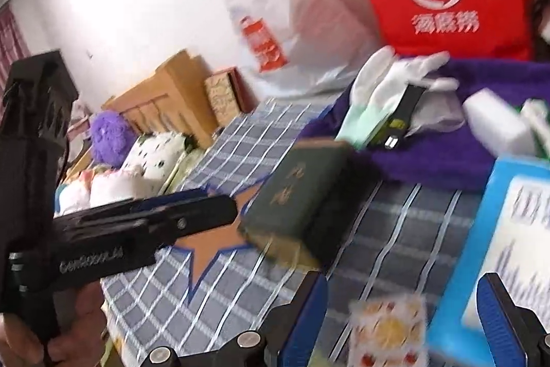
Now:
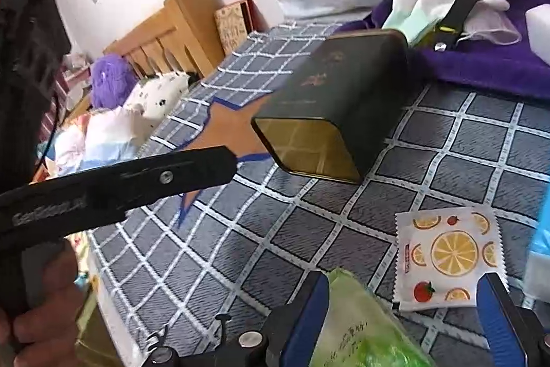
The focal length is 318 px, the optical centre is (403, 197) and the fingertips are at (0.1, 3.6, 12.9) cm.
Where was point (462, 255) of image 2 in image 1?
[395, 334]
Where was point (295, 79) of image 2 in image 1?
[267, 192]
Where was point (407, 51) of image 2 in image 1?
[356, 159]
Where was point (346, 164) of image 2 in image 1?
[314, 260]
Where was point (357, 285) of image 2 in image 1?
[321, 358]
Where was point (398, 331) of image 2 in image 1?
out of view
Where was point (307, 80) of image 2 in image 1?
[276, 195]
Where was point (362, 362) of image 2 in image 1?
out of view
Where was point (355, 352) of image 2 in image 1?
out of view
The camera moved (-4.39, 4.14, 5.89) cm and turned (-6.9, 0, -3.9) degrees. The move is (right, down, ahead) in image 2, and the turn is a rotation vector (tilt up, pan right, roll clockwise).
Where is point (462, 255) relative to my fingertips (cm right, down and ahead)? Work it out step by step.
Match in image 1: (395, 334)
Lens distortion: small
Without the rotation = (395, 334) rotated by (6.9, 0, 3.9) degrees = (388, 290)
Shift in x = 388 - 462 = -74 px
Pixels from centre = 388 - 403 = -15 px
Depth = (focal length · move right - pixels from centre · move ahead) / shift = (318 · (-4.39) - (-15) · 5.89) / (-74) = (-1396.02 - (-88.35)) / (-74) = -1307.67 / (-74) = 17.7 cm
Right of the camera = (x - centre x) · depth / focal length = (462 - 403) · 17.7 / 318 = 3.3 cm
Down from the camera = (y - centre y) · depth / focal length = (255 - 197) · 17.7 / 318 = 3.2 cm
Offset = (right, down, depth) - fingertips = (3.3, 3.2, 17.7) - (0.1, 3.6, 12.9) = (3.2, -0.4, 4.8) cm
Between the fingers? no
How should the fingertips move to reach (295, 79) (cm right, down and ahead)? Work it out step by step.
Match in image 1: (267, 192)
Lens distortion: too large to triangulate
Depth by eye ≈ 21.2 cm
Right of the camera ≈ -7.9 cm
Down from the camera ≈ -8.7 cm
Offset = (right, down, depth) - fingertips = (-7.9, -8.7, 21.2) - (0.1, 3.6, 12.9) = (-8.0, -12.3, 8.3) cm
Between the fingers? no
